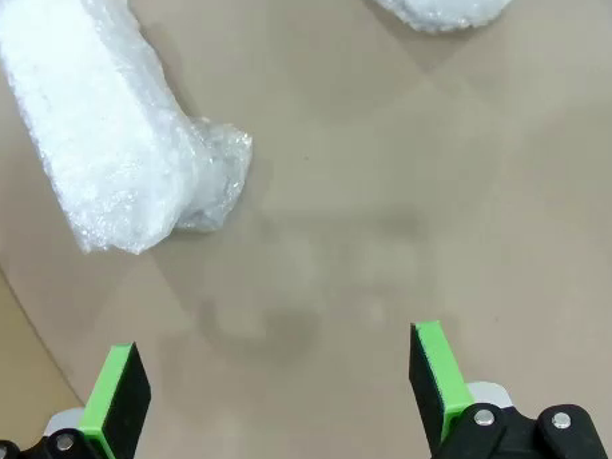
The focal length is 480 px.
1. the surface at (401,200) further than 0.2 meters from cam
Yes.
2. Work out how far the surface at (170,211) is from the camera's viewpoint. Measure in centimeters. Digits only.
17.3
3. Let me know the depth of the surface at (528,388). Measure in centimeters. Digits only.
23.4
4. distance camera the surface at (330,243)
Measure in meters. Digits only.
0.248
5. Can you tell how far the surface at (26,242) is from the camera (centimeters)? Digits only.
26.2
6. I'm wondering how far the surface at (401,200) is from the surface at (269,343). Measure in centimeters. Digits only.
10.0
